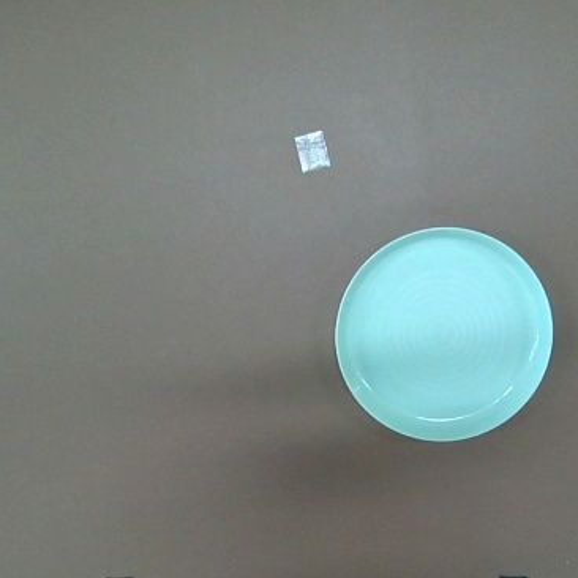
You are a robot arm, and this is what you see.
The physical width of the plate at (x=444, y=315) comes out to 184 mm.
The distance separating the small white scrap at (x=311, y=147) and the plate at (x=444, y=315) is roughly 179 mm.
